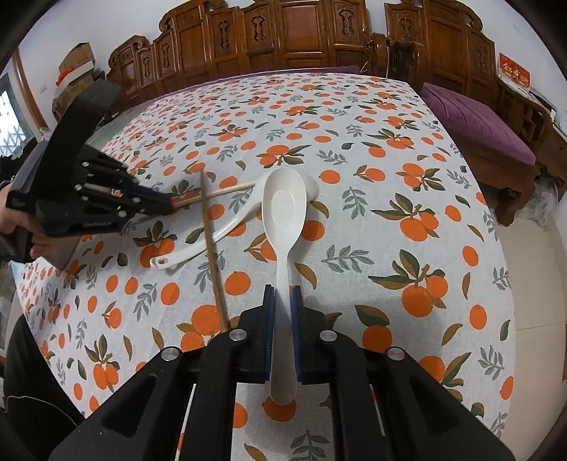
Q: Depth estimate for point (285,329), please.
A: 11.2 cm
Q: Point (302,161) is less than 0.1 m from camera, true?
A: no
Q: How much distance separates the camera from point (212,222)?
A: 20.2 cm
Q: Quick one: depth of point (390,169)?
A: 21.2 cm
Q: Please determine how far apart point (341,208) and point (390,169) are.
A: 8.6 cm
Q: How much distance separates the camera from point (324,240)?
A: 17.4 cm
